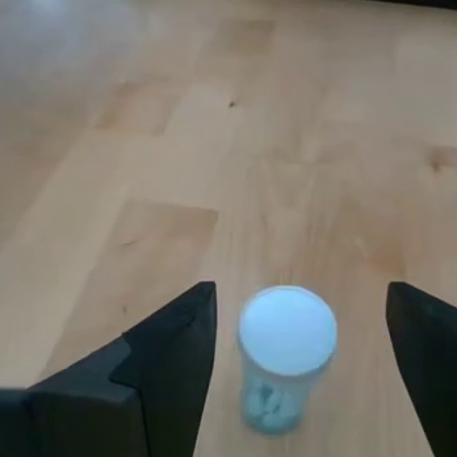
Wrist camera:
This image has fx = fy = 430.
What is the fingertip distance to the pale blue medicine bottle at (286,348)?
about 1.2 cm
